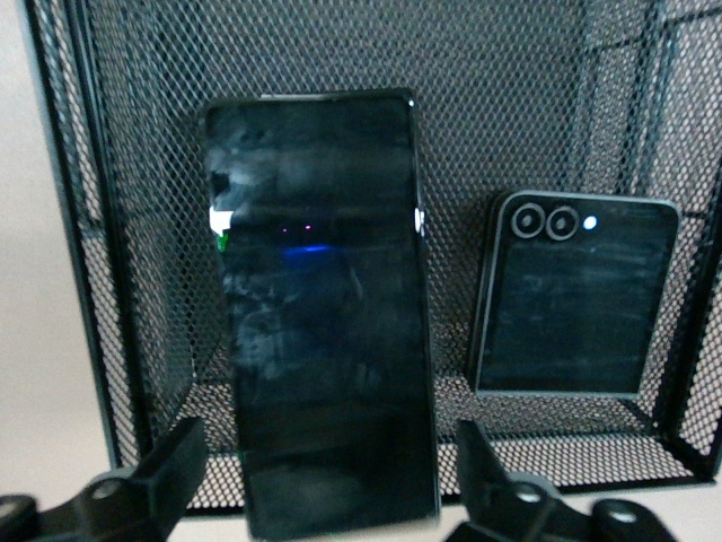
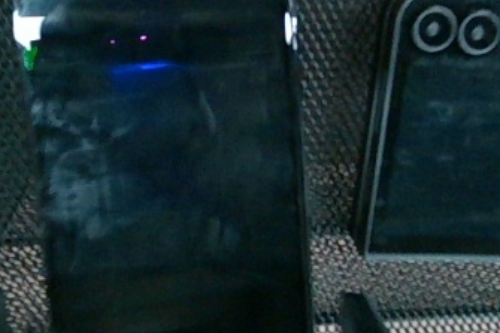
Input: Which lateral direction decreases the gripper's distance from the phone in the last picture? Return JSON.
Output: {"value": "right"}
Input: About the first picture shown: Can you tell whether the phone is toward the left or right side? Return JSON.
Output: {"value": "right"}
